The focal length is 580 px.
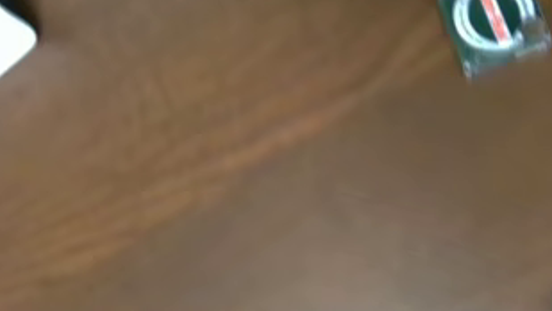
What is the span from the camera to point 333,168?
17.81 inches

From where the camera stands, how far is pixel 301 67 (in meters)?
0.47

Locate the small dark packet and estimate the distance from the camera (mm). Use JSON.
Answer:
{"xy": [495, 24], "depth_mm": 409}

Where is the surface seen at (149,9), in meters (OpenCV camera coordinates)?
(-0.110, -0.128, 0.520)

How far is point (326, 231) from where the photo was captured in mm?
447

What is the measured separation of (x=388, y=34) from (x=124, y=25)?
0.768 ft

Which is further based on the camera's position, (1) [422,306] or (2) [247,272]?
(2) [247,272]

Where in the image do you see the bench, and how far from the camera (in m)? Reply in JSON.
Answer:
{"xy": [286, 206], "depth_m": 0.459}

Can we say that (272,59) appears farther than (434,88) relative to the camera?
Yes

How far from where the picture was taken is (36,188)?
0.53m

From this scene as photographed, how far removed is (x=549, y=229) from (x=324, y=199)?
166 mm

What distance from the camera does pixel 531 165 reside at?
409mm

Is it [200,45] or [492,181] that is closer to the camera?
[492,181]

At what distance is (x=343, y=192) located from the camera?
0.45 metres

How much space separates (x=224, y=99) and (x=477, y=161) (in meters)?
0.21

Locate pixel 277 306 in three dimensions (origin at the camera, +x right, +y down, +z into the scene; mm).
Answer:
(2, 117, 449)

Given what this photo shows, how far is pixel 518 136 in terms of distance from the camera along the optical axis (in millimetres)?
415

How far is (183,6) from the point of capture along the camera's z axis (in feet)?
1.68

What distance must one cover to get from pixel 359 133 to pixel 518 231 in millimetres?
138
